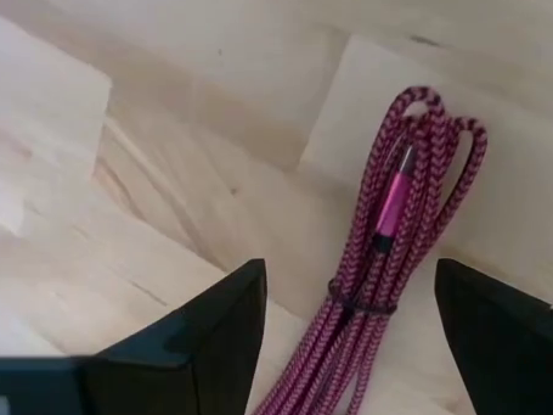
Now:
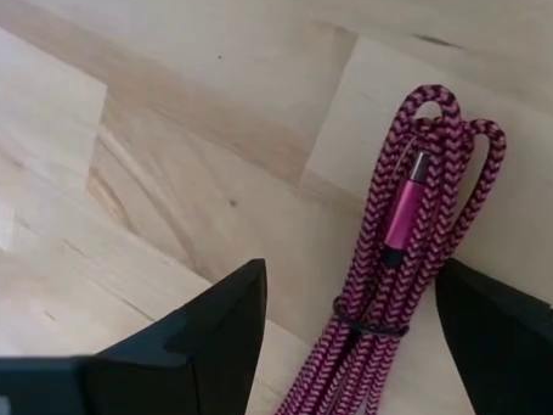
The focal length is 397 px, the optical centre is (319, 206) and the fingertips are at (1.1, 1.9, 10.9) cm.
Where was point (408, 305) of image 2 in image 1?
[396, 286]
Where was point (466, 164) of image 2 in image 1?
[451, 158]
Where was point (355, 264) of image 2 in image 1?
[348, 249]
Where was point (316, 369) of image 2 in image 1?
[312, 344]
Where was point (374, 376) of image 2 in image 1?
[365, 350]
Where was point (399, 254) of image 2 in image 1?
[388, 240]
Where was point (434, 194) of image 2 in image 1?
[421, 185]
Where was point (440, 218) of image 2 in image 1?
[426, 207]
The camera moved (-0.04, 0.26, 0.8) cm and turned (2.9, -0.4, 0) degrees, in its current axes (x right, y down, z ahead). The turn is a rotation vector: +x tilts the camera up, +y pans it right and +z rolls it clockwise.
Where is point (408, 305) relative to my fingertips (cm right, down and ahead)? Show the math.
Same point in image 1: (396, 286)
Lens distortion: small
With the camera's turn undone = (396, 286) rotated by (-2.9, 0.4, 0) degrees = (400, 307)
Shift in x = 400 − 408 = -8 px, too small to triangulate
Estimated depth ≈ 10.2 cm
Right of the camera = (x − centre x) × depth ÷ focal length = (408 − 319) × 10.2 ÷ 397 = 2.3 cm
Down from the camera = (y − centre y) × depth ÷ focal length = (305 − 206) × 10.2 ÷ 397 = 2.5 cm
Offset = (right, down, depth) − fingertips = (2.3, 2.5, 10.2) − (1.1, 1.9, 10.9) = (1.2, 0.6, -0.7) cm
Would closing now pinch that exact spot? yes
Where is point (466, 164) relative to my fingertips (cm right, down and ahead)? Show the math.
Same point in image 1: (451, 158)
Lens distortion: small
With the camera's turn undone = (451, 158) rotated by (-2.9, 0.4, 0) degrees = (453, 178)
Shift in y = 178 − 164 = 14 px
Pixels from centre = 178 − 206 = -28 px
Depth = (focal length × move down − pixels from centre × move ahead) ÷ shift = (397 × 0.26 − (-28) × 0.8) ÷ 14 = (103.22 − (-22.4)) ÷ 14 = 125.62 ÷ 14 = 9.0 cm
Right of the camera = (x − centre x) × depth ÷ focal length = (466 − 319) × 9.0 ÷ 397 = 3.3 cm
Down from the camera = (y − centre y) × depth ÷ focal length = (164 − 206) × 9.0 ÷ 397 = -1.0 cm
Offset = (right, down, depth) − fingertips = (3.3, -1.0, 9.0) − (1.1, 1.9, 10.9) = (2.2, -2.9, -1.9) cm
Would closing now pinch that exact spot? no
